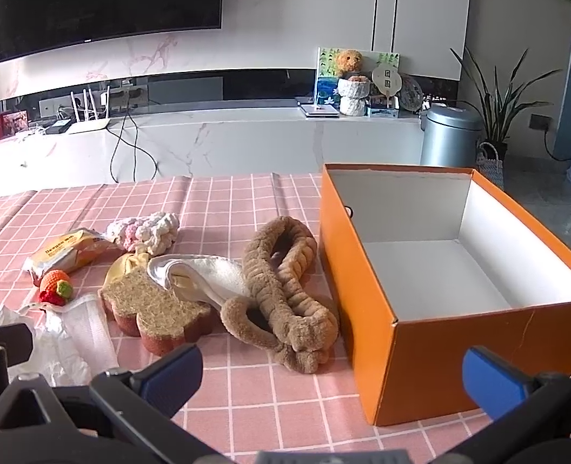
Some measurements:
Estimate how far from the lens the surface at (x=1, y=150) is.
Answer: Approximately 1510 mm.
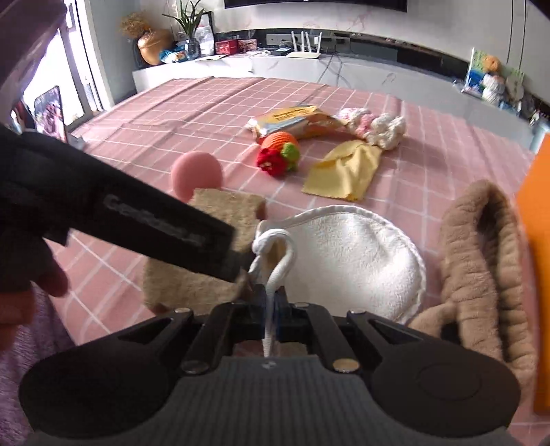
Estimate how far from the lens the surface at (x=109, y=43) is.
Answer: Approximately 1491 mm.
